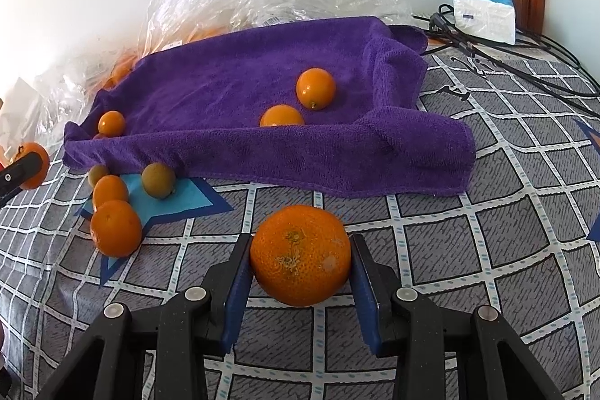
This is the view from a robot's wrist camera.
The orange at x=301, y=247 is roughly 1.5 inches across.
Of the orange at x=301, y=247 and the purple towel at x=194, y=102, the lower depth value goes to the orange.
